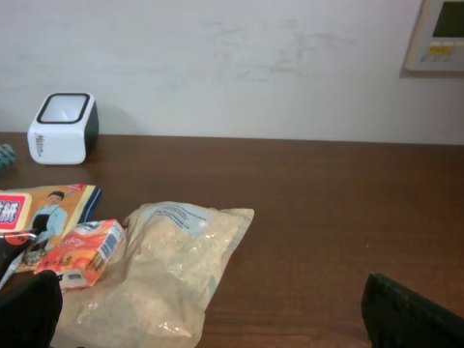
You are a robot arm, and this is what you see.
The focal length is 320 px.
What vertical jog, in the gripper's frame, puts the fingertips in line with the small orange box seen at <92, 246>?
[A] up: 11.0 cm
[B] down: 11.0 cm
B
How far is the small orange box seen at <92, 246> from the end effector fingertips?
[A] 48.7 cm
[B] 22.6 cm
B
